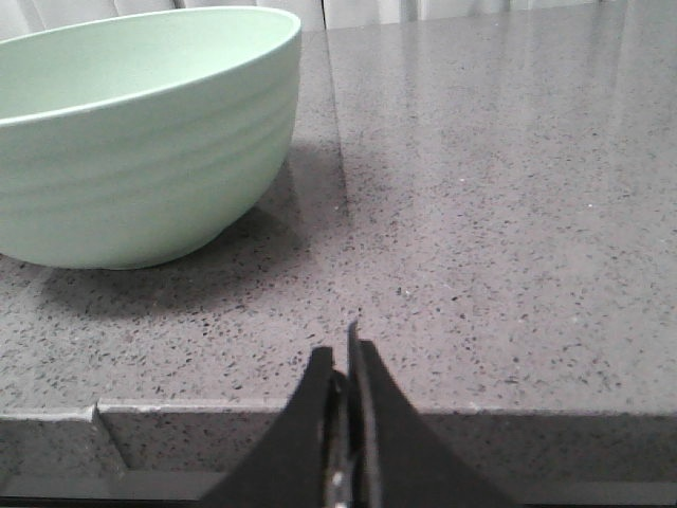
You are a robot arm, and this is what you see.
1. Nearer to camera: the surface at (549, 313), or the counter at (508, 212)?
The surface at (549, 313).
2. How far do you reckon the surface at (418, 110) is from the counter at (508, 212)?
17.1 cm.
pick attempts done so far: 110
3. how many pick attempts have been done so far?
110 pick attempts
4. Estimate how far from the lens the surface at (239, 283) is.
24.7 cm.
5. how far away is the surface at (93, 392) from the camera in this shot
19.9 cm.
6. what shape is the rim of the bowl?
the rim looks round.
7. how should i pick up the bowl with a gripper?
pinch it gently by the rim and keep it level as you lift.
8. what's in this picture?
a bowl sits on a speckled stone-look surface, with the dark tips of a gripper poking in at the bottom.
